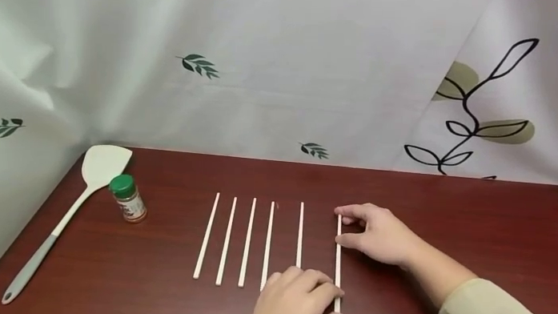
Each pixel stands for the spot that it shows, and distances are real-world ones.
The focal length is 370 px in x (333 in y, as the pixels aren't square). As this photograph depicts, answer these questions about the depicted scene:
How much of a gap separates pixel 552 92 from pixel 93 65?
2.244 feet

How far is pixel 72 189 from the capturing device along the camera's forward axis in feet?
2.15

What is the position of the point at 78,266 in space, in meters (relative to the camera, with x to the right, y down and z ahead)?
(-0.301, 0.181, 0.554)

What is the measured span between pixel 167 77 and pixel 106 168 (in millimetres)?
241

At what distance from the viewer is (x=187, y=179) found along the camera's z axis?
2.313 ft

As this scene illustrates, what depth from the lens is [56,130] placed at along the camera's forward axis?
59.3 cm

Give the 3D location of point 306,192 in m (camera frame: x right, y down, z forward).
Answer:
(0.050, 0.071, 0.679)

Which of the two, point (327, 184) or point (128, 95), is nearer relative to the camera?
point (128, 95)

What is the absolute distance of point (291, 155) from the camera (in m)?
0.72

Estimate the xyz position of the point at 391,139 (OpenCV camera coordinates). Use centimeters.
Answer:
(19.5, -3.5, 65.4)

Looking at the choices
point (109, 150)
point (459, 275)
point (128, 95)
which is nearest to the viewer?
point (459, 275)

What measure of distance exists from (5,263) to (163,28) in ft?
1.52

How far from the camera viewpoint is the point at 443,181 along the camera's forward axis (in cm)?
70.0

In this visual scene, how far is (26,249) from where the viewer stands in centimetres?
57.2

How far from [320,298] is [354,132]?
31.0 centimetres

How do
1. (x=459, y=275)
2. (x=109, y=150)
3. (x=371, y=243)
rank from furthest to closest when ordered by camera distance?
(x=109, y=150) > (x=371, y=243) > (x=459, y=275)

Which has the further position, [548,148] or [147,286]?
[548,148]

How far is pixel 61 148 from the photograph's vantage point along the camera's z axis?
62.7 centimetres

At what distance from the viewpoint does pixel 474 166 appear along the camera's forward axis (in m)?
0.69

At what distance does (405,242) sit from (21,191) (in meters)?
0.58

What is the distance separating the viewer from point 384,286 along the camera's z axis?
55.2cm

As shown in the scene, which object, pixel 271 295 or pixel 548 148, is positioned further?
pixel 548 148

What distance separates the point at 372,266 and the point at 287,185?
0.701 feet
